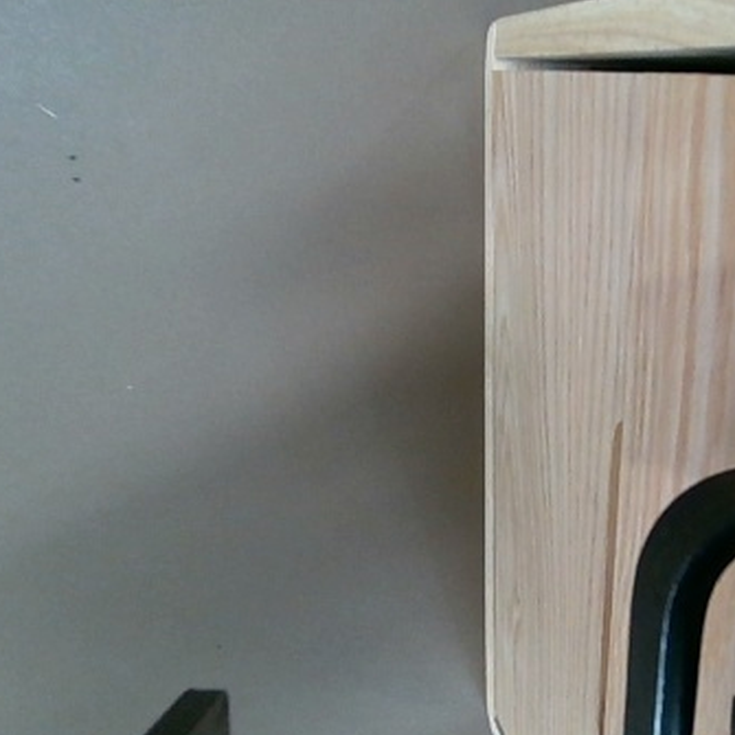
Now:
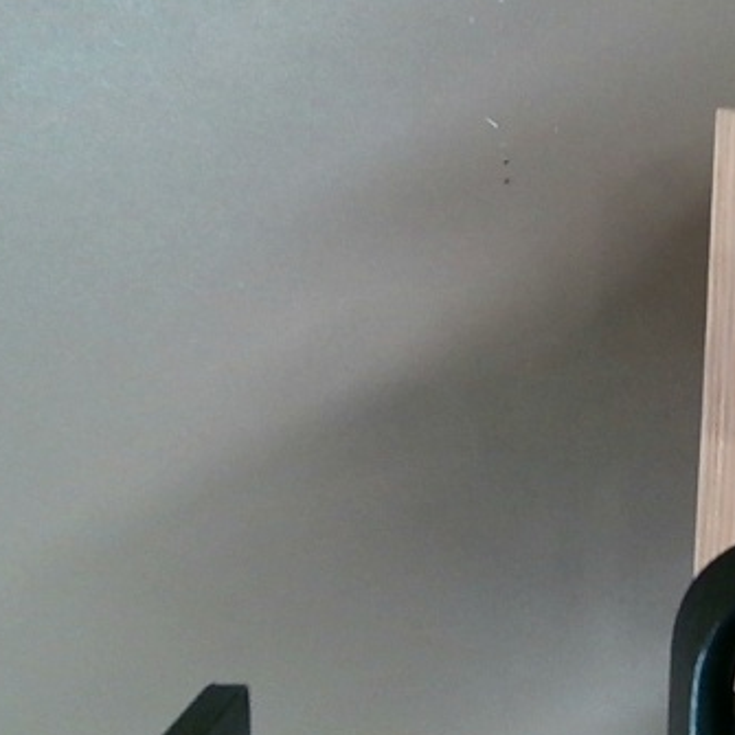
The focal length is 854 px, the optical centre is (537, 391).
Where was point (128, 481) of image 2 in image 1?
out of view
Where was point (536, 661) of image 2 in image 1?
hidden
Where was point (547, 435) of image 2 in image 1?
[164, 467]
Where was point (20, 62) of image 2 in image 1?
out of view
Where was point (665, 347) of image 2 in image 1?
[295, 367]
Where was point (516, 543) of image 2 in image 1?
[142, 589]
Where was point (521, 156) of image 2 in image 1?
[91, 152]
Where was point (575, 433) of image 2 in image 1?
[199, 463]
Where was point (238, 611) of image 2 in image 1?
out of view
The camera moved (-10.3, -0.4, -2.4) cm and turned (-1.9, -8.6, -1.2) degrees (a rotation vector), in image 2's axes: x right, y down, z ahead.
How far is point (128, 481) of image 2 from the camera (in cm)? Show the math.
Same point in image 1: out of view, so can't triangulate
Depth by eye ≈ 36.0 cm
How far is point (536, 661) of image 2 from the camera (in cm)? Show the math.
Same point in image 1: hidden, so can't triangulate
Depth by eye ≈ 43.5 cm
